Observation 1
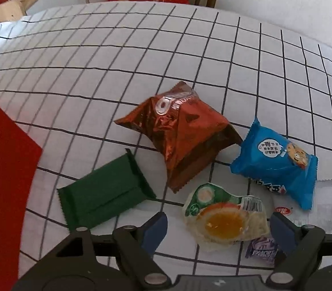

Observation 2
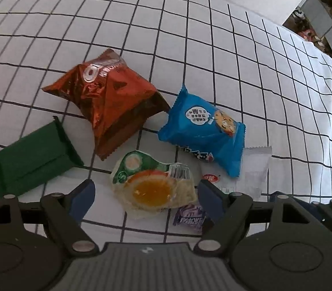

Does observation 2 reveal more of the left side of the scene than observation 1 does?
No
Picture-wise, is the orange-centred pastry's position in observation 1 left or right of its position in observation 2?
Right
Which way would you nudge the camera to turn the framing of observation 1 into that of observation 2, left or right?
Right
